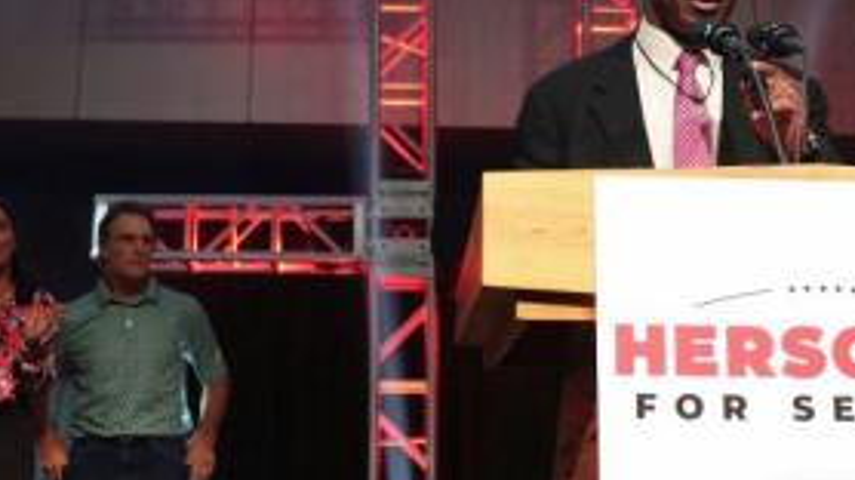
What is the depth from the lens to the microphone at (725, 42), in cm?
160.5
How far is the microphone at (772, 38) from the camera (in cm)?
165.8
